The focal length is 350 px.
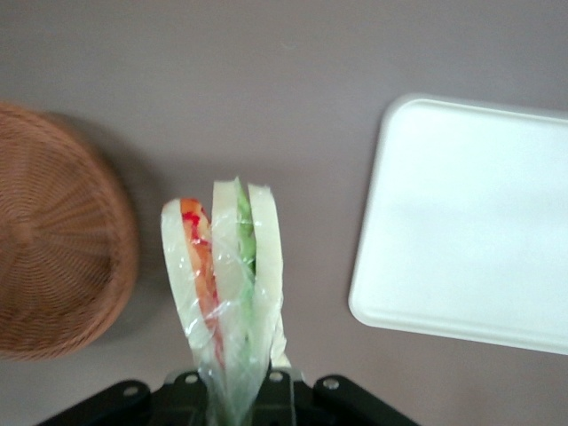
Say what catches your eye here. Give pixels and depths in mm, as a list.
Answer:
- sandwich (225,285): 143 mm

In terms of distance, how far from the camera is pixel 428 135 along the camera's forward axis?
0.37 metres

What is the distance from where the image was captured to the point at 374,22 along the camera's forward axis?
13.74 inches

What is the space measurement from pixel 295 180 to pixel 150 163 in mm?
167

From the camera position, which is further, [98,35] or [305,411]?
[98,35]

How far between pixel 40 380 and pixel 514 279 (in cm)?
63.2

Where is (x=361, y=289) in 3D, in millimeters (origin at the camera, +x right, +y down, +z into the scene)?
(91, 87, 415)

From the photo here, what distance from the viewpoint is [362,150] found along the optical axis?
0.38m

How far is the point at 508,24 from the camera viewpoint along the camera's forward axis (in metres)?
0.34

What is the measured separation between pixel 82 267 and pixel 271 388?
389 millimetres

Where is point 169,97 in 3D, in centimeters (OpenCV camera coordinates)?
(-12.8, -13.2, 37.6)

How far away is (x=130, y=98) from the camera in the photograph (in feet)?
1.24

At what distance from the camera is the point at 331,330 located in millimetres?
433

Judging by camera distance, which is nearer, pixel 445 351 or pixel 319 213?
pixel 319 213

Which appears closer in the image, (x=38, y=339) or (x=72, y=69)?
(x=72, y=69)

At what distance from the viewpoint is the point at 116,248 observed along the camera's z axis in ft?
1.19

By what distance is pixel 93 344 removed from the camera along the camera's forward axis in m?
0.46

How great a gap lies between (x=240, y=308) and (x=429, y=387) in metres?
0.41
